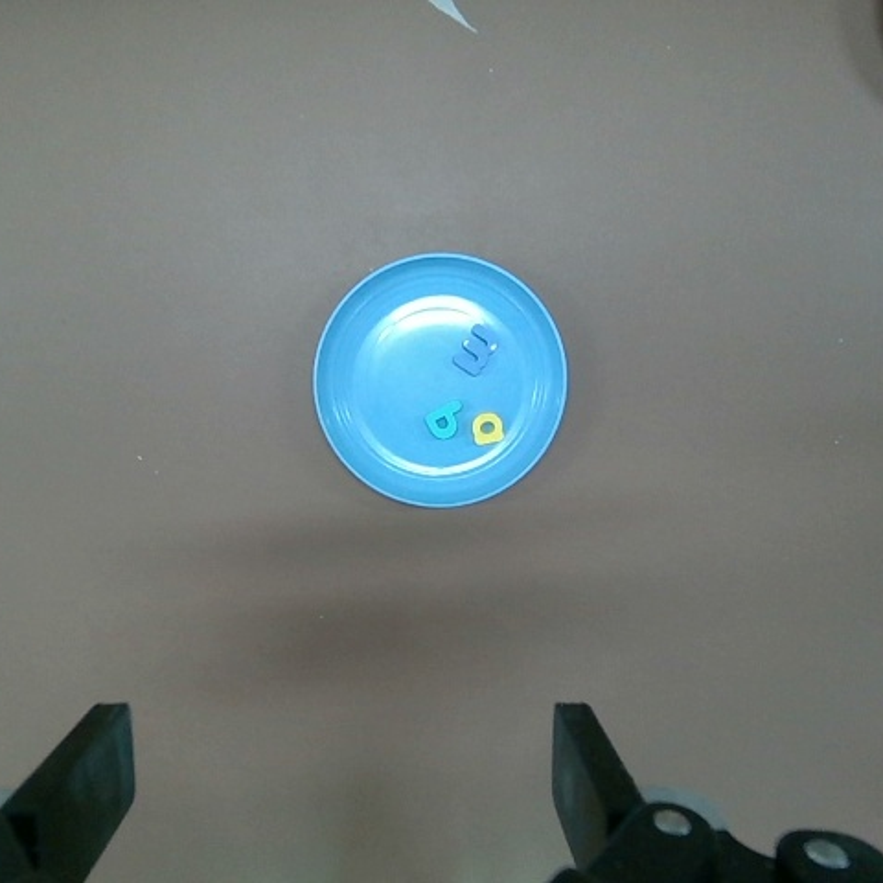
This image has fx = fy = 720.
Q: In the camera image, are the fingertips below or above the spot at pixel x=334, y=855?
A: above
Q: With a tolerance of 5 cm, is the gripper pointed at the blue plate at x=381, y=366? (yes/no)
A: no
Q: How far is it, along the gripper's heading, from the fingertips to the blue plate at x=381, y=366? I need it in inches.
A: approx. 16.4 in
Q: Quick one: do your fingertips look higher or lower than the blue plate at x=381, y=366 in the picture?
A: lower
